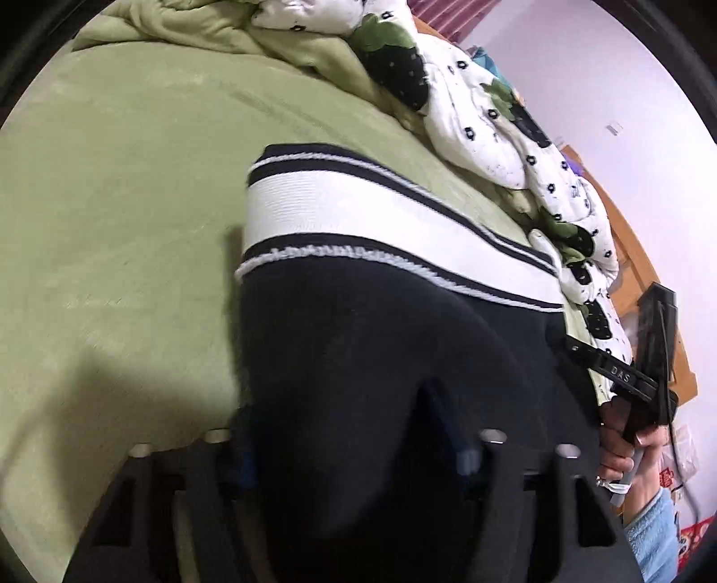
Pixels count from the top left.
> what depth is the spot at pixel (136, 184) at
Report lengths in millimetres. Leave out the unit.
106
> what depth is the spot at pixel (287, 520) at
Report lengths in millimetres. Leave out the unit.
68
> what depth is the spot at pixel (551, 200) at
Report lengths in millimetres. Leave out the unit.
479
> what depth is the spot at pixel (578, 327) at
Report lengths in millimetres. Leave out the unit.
522
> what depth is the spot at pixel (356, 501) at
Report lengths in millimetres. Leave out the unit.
74
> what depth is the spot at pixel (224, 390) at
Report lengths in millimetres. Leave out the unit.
95
